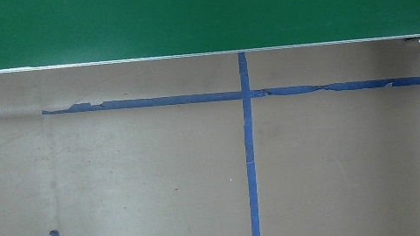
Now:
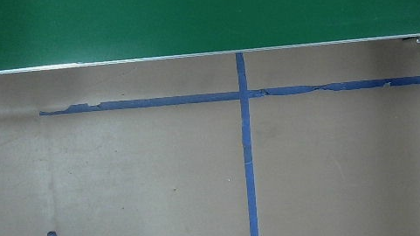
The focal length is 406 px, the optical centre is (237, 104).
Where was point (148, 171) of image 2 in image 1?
[150, 171]
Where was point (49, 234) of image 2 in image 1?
[51, 233]
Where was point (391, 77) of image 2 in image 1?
[393, 77]
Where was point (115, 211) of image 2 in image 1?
[117, 211]
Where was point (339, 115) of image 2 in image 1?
[341, 115]
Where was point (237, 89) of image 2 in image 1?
[239, 89]
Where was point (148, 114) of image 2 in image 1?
[150, 113]
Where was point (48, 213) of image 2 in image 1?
[50, 212]
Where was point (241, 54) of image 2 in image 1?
[243, 54]
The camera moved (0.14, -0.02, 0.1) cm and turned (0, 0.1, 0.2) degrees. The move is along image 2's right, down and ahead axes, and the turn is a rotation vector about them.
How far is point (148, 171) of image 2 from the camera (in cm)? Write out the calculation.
Match in image 1: (150, 171)
Lens distortion: small
Without the rotation = (150, 171) rotated by (0, -0.1, -0.2) degrees = (149, 171)
Disparity in x = 149 − 148 = 1 px, too small to triangulate
Depth ≈ 50.4 cm
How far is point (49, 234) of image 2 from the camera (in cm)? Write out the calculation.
Match in image 1: (51, 233)
Lens distortion: small
Without the rotation = (51, 233) rotated by (0, -0.1, -0.2) degrees = (51, 234)
Disparity in x = 51 − 49 = 2 px, too small to triangulate
Depth ≈ 50.5 cm
